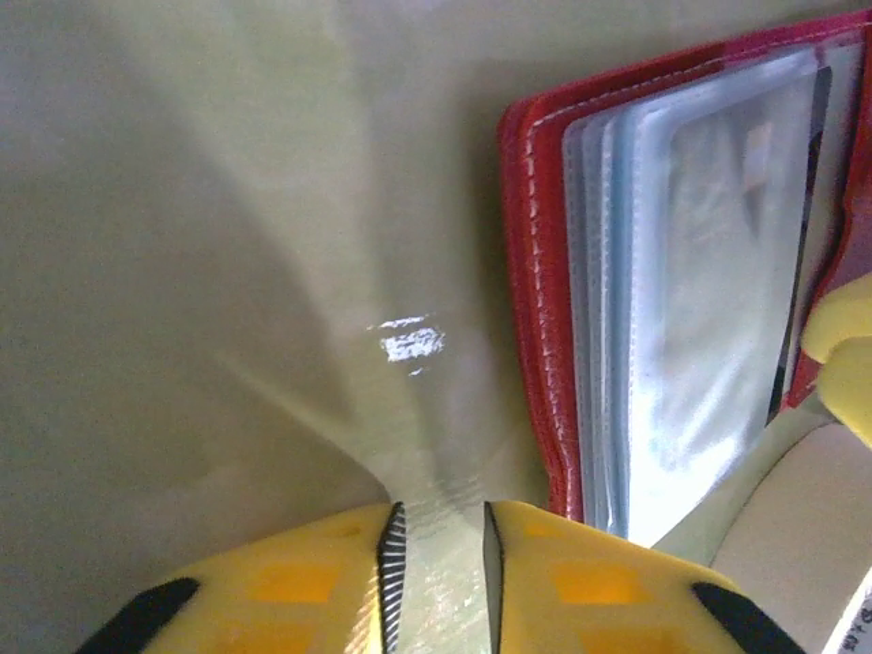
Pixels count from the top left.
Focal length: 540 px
1. Which horizontal side of the robot's hand does the red stitched cover at (534, 123) occupy in the photo?
right
2. Is the claw hovering to the left of the card holder at (567, 289)? (Y/N)
Y
3. In this photo, which way must the card holder at (567, 289) travel vertically to reach the red stitched cover at (534, 123): up or down?
up
